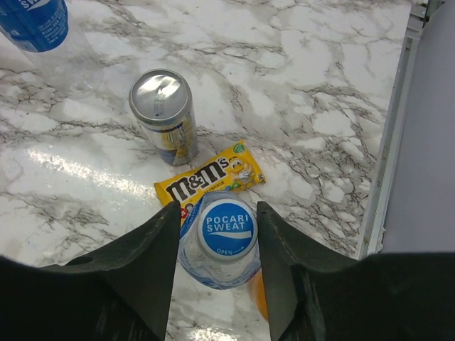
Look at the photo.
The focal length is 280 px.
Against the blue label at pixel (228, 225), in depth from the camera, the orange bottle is farther.
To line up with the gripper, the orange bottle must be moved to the left in this image.
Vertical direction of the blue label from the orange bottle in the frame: up
